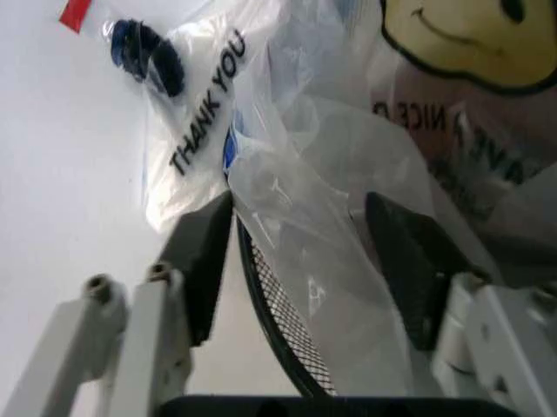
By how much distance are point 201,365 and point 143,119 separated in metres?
0.29

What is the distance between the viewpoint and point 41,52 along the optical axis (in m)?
0.38

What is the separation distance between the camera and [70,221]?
0.39 meters

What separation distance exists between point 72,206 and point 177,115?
0.17 m

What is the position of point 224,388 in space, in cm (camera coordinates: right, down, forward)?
(-8.4, 20.9, 44.5)

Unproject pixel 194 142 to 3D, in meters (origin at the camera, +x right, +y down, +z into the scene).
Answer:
(-0.117, -0.075, 0.399)

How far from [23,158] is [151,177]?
0.530 feet

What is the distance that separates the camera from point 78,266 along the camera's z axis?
1.293 ft

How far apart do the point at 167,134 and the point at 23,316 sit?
0.26 m

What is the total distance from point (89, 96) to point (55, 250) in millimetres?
169

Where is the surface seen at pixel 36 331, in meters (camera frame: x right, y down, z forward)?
(-0.323, 0.119, 0.376)

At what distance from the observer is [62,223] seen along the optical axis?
15.27 inches

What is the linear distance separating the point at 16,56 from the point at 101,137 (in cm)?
12.3

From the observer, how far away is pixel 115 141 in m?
0.41

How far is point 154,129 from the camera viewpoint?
0.43 meters

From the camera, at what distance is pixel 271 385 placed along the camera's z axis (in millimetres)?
464

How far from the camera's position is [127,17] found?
0.42 m

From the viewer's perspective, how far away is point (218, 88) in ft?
1.22
